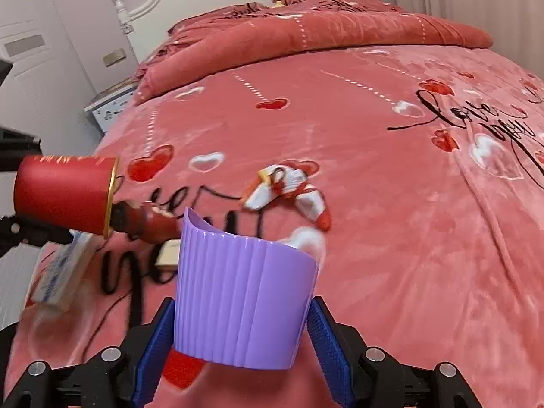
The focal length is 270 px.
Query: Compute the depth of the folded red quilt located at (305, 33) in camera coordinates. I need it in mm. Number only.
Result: 604
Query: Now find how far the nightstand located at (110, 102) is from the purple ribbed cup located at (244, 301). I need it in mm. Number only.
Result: 1709
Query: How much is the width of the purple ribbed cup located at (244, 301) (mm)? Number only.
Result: 54
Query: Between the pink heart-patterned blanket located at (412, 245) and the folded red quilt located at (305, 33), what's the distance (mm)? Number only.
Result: 740
